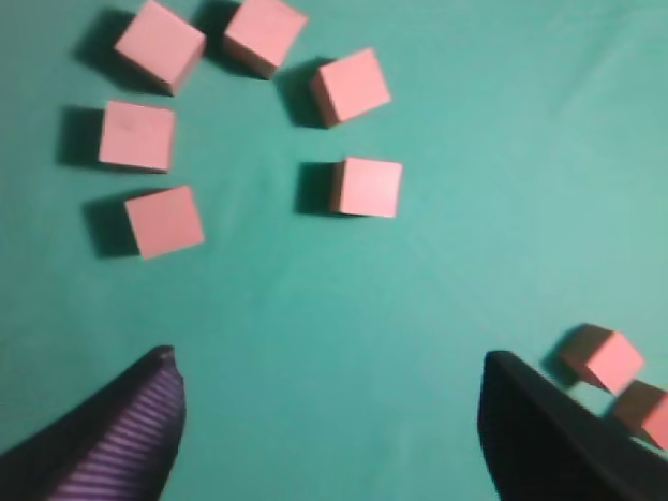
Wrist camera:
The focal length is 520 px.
farther target (the point at (205, 168), the point at (596, 348)) ... The point at (596, 348).
lens-to-point at (183, 295) distance ... 0.30 m.
camera range to the point at (55, 97) ... 0.27 m.
real distance the point at (205, 168) to the point at (626, 235) ... 0.29 m.
range to the point at (585, 159) ... 0.36 m.
camera depth of the point at (502, 78) ... 0.34 m.
point-to-point distance the point at (55, 97)–the point at (596, 348) ... 0.35 m.
